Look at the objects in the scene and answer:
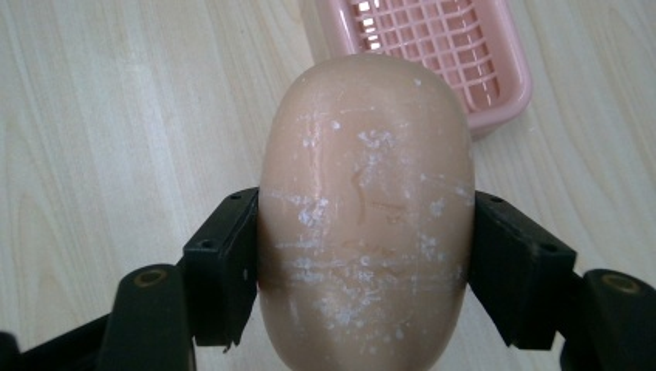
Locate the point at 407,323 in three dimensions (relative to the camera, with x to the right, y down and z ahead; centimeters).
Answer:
(1.8, 3.0, 7.2)

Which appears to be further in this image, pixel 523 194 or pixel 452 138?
pixel 523 194

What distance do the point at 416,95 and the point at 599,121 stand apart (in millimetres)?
183

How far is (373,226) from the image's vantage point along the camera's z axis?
7.1 centimetres

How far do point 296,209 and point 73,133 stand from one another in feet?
0.569

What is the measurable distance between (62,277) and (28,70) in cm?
11.5

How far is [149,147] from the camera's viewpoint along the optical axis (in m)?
0.183

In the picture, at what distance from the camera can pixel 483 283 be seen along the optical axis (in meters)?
0.081

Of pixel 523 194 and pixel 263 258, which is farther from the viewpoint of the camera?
pixel 523 194

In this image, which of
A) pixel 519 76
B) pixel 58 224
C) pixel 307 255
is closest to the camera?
pixel 307 255

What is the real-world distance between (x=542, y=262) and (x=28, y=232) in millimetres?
227

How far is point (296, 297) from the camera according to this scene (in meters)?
0.075

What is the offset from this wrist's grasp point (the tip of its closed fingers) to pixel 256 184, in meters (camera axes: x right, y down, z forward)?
(-0.047, -0.009, 0.070)

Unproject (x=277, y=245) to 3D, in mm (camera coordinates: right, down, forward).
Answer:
(-11, 13, 77)

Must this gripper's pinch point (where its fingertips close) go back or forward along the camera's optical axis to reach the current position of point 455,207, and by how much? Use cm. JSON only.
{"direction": "back", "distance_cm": 3.6}

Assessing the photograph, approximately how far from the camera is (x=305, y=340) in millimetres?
75

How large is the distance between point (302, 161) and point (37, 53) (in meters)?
0.203

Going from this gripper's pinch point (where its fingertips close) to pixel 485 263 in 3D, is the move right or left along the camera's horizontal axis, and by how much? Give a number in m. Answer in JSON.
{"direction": "right", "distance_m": 0.029}

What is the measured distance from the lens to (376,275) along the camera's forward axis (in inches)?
2.80

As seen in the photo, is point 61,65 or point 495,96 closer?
point 495,96

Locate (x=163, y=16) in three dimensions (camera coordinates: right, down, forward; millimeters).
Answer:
(-94, -98, 191)

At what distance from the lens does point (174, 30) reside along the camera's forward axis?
190mm

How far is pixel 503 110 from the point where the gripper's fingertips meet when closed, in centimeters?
9.5

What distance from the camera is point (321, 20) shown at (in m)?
0.192

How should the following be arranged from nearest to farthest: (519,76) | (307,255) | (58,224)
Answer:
(307,255) → (519,76) → (58,224)

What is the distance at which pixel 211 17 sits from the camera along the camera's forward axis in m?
0.192
